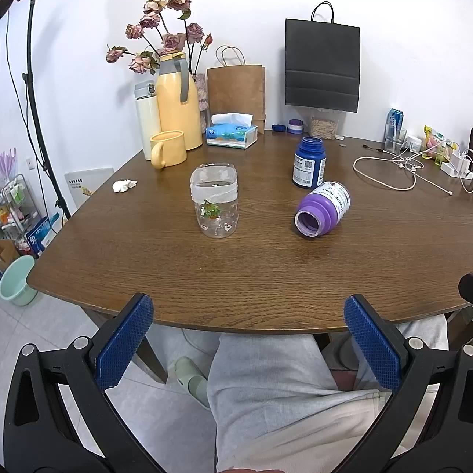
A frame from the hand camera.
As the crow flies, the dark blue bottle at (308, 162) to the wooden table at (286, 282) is 24.6 cm.
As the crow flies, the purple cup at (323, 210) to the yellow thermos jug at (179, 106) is 50.0 cm.
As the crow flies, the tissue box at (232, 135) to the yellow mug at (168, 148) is 19.7 cm.
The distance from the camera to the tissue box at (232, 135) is 62.8 cm.
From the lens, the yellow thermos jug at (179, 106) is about 55.0 cm away.
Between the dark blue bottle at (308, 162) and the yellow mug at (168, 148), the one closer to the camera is the dark blue bottle.
